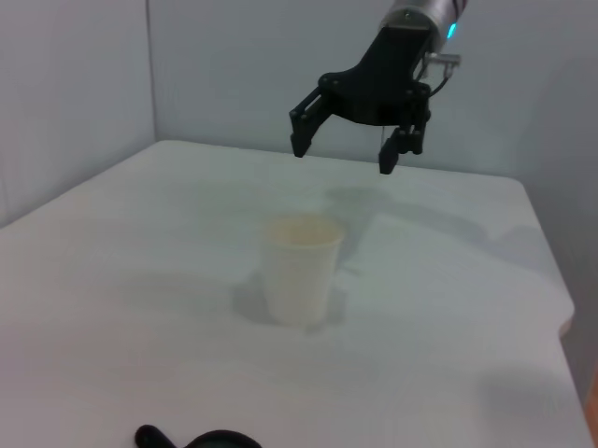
How far away does pixel <283, 367> sit from the point where this was shot? -> I'd say 43.1cm.
How far away does pixel <437, 291> sit from the point where this was shot? -> I'd say 55.0cm.
How far away does pixel <521, 278> sit from the point where this was shot? -> I'd say 58.4cm.
How far away does pixel <154, 122> sit from the point where this was shot? -> I'd say 97.8cm.
How far away does pixel <206, 353> sit from the point where this was shot? -> I'd say 44.1cm.
How far away does pixel <177, 20> sit from the point where this was shot? -> I'd say 90.7cm.
Estimate the distance that separates pixel <530, 264> and pixel <521, 278>. -> About 4.0cm.
